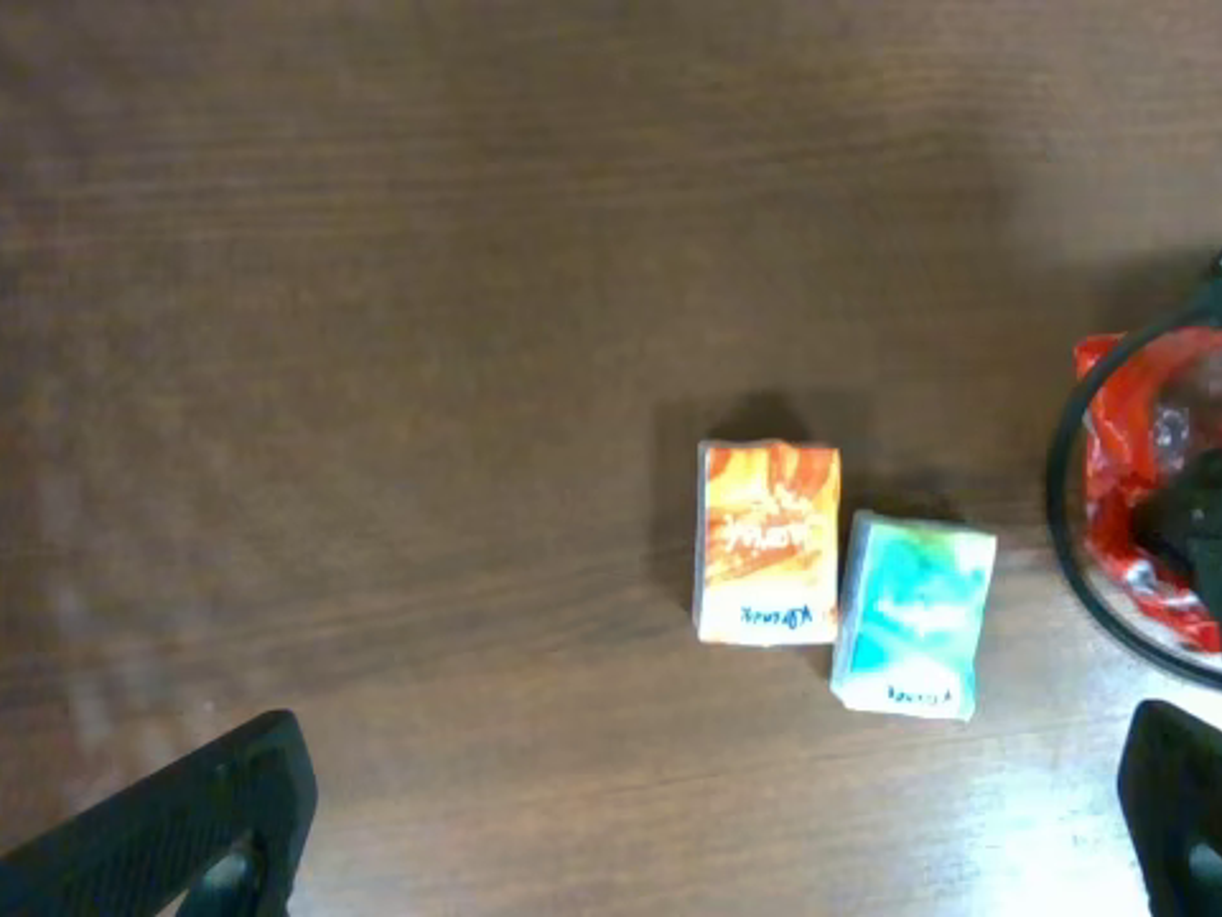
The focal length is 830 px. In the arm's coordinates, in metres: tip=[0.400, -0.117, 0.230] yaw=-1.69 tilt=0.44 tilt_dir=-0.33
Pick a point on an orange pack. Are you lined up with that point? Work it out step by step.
Orange pack: at (767, 482)
Spot straight below the gripper: (662, 529)
Error right in the image ≈ 0.038 m
Error up in the image ≈ 0.022 m
Image right, in the arm's axes = (cos(yaw), sin(yaw)) = (cos(-1.69), sin(-1.69)) = (-0.119, -0.993)
Image up, in the arm's axes = (-sin(yaw), cos(yaw)) = (0.993, -0.119)
Move = error right × image right + error up × image up = 0.038 × (-0.119, -0.993) + 0.022 × (0.993, -0.119) = (0.017, -0.040) m
Goal = tip + move = (0.400, -0.117) + (0.017, -0.040) = (0.417, -0.157) m
Length of the move = √(0.017² + (-0.040)²) = 0.043 m
Lined up (within 0.02 m)? 0.043 ≥ 0.02, so no
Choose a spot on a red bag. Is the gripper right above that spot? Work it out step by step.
Red bag: at (1187, 398)
Spot straight below the gripper: (662, 529)
Error right in the image ≈ 0.205 m
Error up in the image ≈ 0.056 m
Image right, in the arm's axes = (cos(yaw), sin(yaw)) = (cos(-1.69), sin(-1.69)) = (-0.119, -0.993)
Image up, in the arm's axes = (-sin(yaw), cos(yaw)) = (0.993, -0.119)
Move = error right × image right + error up × image up = 0.205 × (-0.119, -0.993) + 0.056 × (0.993, -0.119) = (0.031, -0.210) m
Goal = tip + move = (0.400, -0.117) + (0.031, -0.210) = (0.431, -0.327) m
Length of the move = √(0.031² + (-0.210)²) = 0.212 m
Lined up (within 0.02 m)? 0.212 ≥ 0.02, so no
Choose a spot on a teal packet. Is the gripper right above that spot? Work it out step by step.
Teal packet: at (920, 561)
Spot straight below the gripper: (662, 529)
Error right in the image ≈ 0.096 m
Error up in the image ≈ -0.008 m
Image right, in the arm's axes = (cos(yaw), sin(yaw)) = (cos(-1.69), sin(-1.69)) = (-0.119, -0.993)
Image up, in the arm's axes = (-sin(yaw), cos(yaw)) = (0.993, -0.119)
Move = error right × image right + error up × image up = 0.096 × (-0.119, -0.993) + (-0.008) × (0.993, -0.119) = (-0.019, -0.094) m
Goal = tip + move = (0.400, -0.117) + (-0.019, -0.094) = (0.381, -0.211) m
Length of the move = √((-0.019)² + (-0.094)²) = 0.096 m
Lined up (within 0.02 m)? 0.096 ≥ 0.02, so no
